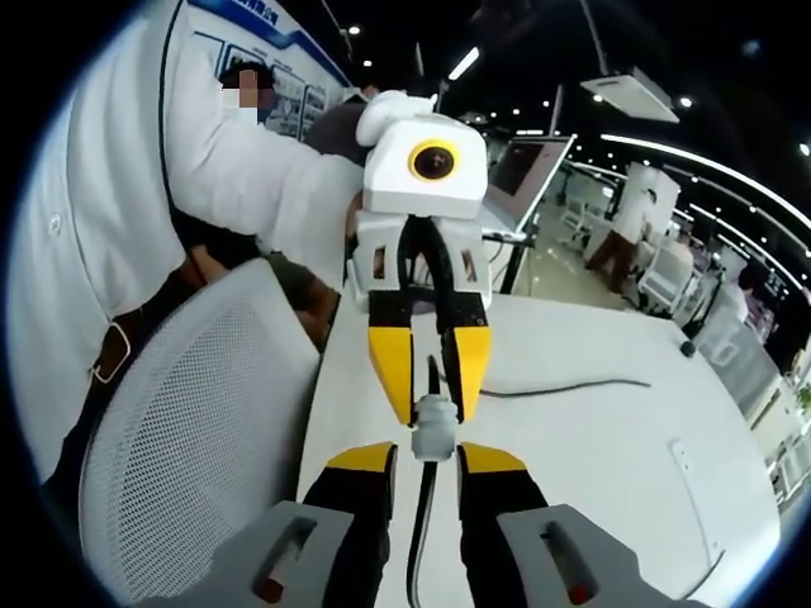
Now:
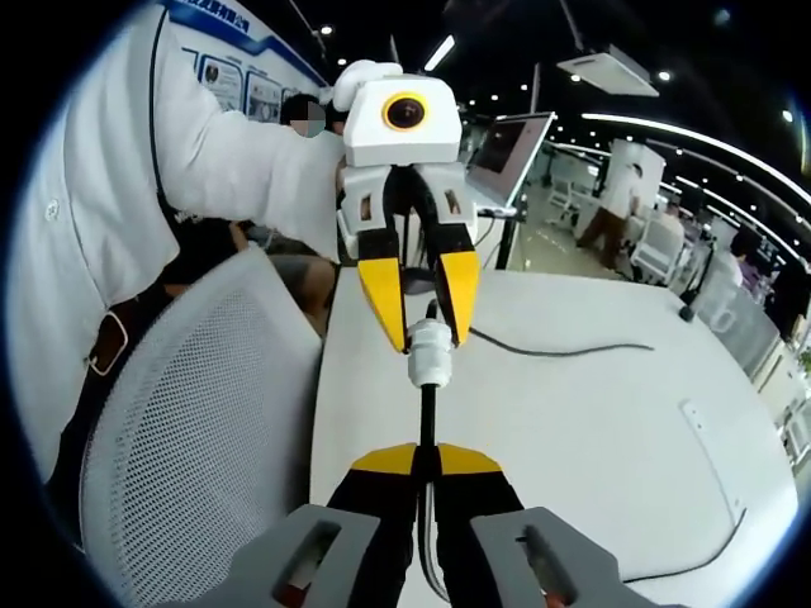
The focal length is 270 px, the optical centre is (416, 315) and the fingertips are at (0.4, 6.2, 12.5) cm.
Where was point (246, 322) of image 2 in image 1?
[246, 334]
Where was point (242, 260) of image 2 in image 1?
[246, 273]
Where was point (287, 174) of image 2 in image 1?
[297, 194]
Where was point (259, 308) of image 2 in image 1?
[259, 321]
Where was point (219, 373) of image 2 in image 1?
[217, 383]
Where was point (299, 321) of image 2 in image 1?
[299, 335]
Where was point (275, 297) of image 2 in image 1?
[276, 311]
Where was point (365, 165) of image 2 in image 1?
[382, 211]
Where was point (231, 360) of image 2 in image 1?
[229, 371]
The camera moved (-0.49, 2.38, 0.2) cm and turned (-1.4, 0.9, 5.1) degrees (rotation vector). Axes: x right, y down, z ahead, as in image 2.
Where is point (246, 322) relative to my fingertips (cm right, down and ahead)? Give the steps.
Match in image 1: (246, 334)
Lens distortion: too large to triangulate
Estimated depth ≈ 24.0 cm
Right of the camera ≈ -17.7 cm
Down from the camera ≈ 0.7 cm
From the fingertips = (right, down, depth) − fingertips = (-17.7, 0.7, 24.0) − (0.4, 6.2, 12.5) = (-18.1, -5.5, 11.5) cm
Would the fingertips close on that exact spot? no
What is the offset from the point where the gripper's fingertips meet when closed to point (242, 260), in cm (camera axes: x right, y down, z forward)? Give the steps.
Match in image 1: (246, 273)
Lens distortion: too large to triangulate
Estimated depth ≈ 24.1 cm
Right of the camera ≈ -18.6 cm
Down from the camera ≈ -6.0 cm
From the fingertips = (right, down, depth) − fingertips = (-18.6, -6.0, 24.1) − (0.4, 6.2, 12.5) = (-19.0, -12.2, 11.6) cm
Would the fingertips close on that exact spot? no
